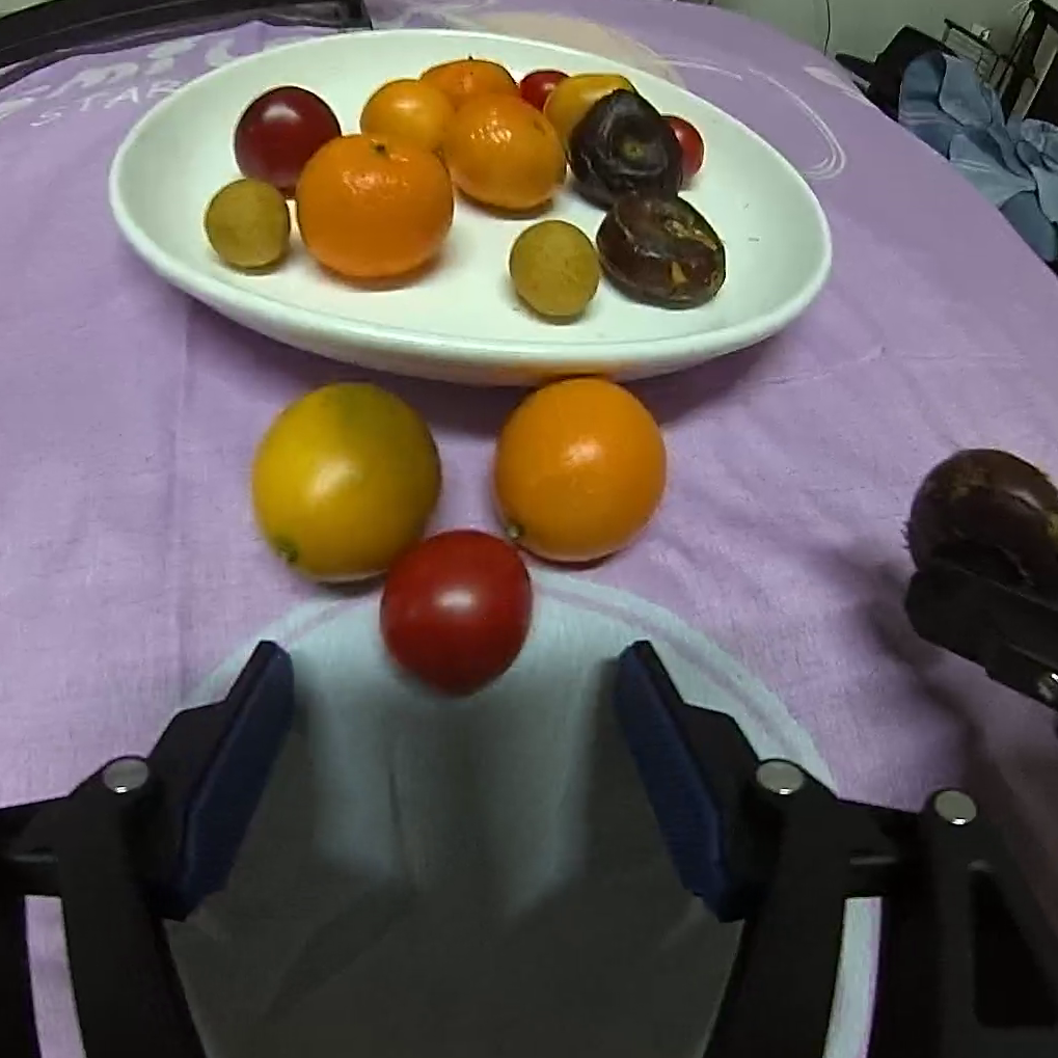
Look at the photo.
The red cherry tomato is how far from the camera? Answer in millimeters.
110 mm
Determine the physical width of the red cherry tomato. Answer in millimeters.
28 mm
